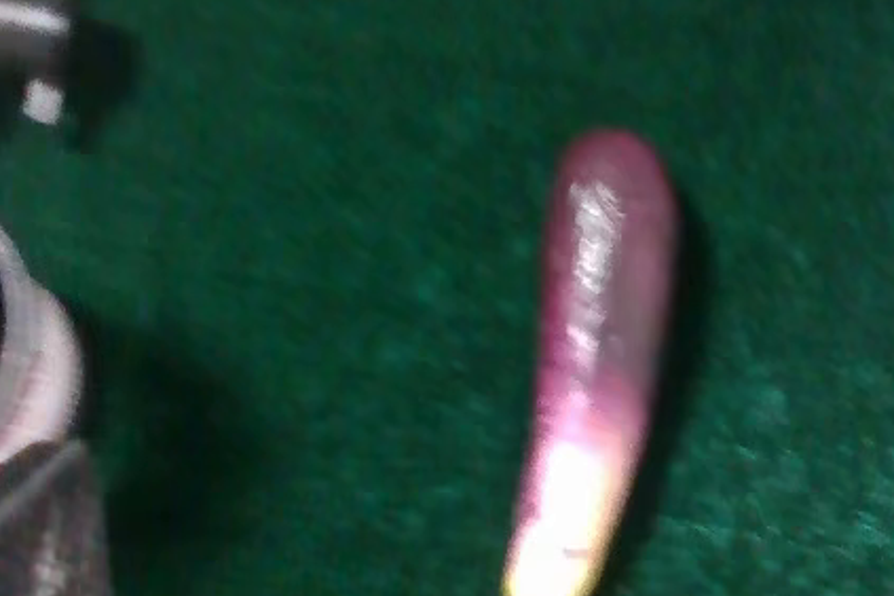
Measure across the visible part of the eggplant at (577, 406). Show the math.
True span ≈ 3.7 cm
Edges: (535, 401), (652, 415)
Span in pixels = √((652 − 535)² + (415 − 401)²) = 118 px
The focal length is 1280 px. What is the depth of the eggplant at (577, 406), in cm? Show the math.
Depth = focal length × true span ÷ span in pixels = 1280 × 3.7 ÷ 118 = 40.1 cm
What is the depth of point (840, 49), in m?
0.486
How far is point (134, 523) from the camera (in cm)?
40.0
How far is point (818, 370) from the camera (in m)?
0.447
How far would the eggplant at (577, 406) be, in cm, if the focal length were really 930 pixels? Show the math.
Depth = focal length × true span ÷ span in pixels = 930 × 3.7 ÷ 118 = 29.2 cm
